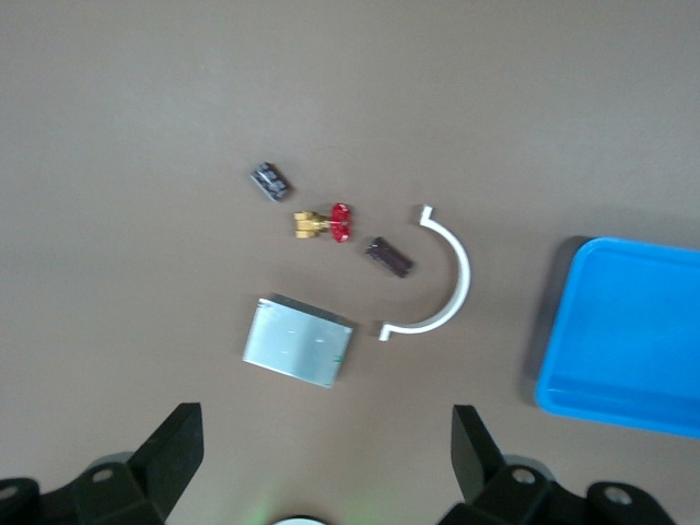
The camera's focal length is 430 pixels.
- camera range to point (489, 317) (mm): 611
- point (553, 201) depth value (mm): 571
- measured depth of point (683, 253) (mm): 547
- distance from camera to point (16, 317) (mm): 638
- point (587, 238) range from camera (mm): 581
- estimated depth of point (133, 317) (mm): 632
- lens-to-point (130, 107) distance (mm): 564
